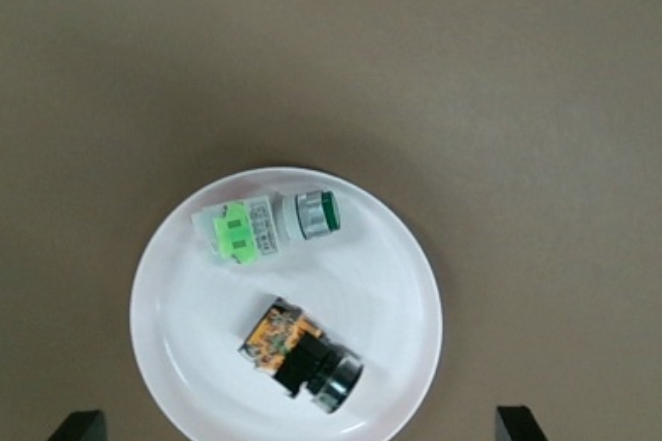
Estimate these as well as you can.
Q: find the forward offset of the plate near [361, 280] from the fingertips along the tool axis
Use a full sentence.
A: Counting only the direction the gripper points, the plate is ahead of the jaw tips by 9.0 inches.
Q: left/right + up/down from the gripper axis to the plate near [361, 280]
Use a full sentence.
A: Aligning the claw with the plate near [361, 280] in the end effector's frame takes 0.9 inches right and 1.1 inches down.
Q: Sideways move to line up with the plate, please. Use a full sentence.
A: The TCP must translate sideways to align with the plate, by 0.9 inches right.
